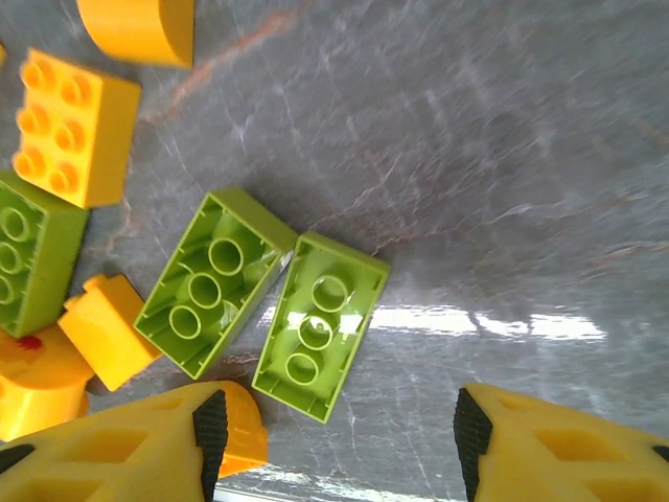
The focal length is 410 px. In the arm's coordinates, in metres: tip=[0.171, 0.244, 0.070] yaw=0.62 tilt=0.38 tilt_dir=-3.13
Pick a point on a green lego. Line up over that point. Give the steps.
Green lego: pixel (336, 282)
Where the gripper would land: (390, 309)
Error right in the image ~ -0.018 m
Error up in the image ~ 0.011 m
Image right, in the arm's axes = (cos(yaw), sin(yaw)) = (cos(0.62), sin(0.62)) = (0.814, 0.581)
Image up, in the arm's axes = (-sin(yaw), cos(yaw)) = (-0.581, 0.814)
Move = error right * image right + error up * image up = -0.018 * (0.814, 0.581) + 0.011 * (-0.581, 0.814) = (-0.021, -0.002) m
Target = tip + move = (0.171, 0.244) + (-0.021, -0.002) = (0.150, 0.242) m
Distance to move = sqrt((-0.021)**2 + (-0.002)**2) = 0.021 m
Lined up before moving (within 0.02 m)? 0.021 >= 0.02, so no
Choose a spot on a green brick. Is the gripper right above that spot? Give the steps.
Green brick: pixel (43, 227)
Where the gripper would land: (390, 309)
Error right in the image ~ -0.129 m
Error up in the image ~ 0.028 m
Image right, in the arm's axes = (cos(yaw), sin(yaw)) = (cos(0.62), sin(0.62)) = (0.814, 0.581)
Image up, in the arm's axes = (-sin(yaw), cos(yaw)) = (-0.581, 0.814)
Move = error right * image right + error up * image up = -0.129 * (0.814, 0.581) + 0.028 * (-0.581, 0.814) = (-0.121, -0.052) m
Target = tip + move = (0.171, 0.244) + (-0.121, -0.052) = (0.050, 0.192) m
Distance to move = sqrt((-0.121)**2 + (-0.052)**2) = 0.132 m
Lined up (within 0.02 m)? 0.132 >= 0.02, so no
